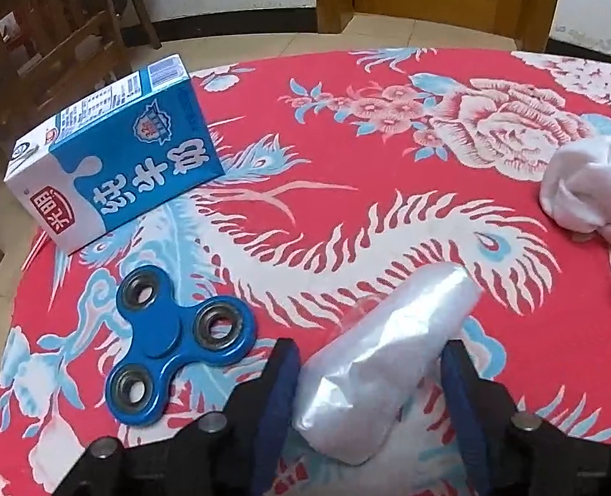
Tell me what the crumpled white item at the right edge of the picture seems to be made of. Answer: It seems to be made of soft fabric.
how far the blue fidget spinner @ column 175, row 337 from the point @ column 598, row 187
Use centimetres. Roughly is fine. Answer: around 18 centimeters
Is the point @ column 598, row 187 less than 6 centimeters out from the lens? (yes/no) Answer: no
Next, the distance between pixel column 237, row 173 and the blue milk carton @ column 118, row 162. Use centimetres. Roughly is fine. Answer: around 7 centimeters
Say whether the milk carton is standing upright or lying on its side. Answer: The milk carton is lying on its side.
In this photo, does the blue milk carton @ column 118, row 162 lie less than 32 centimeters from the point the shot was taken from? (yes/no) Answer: yes
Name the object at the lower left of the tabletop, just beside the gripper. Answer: It is a blue three-armed fidget spinner.
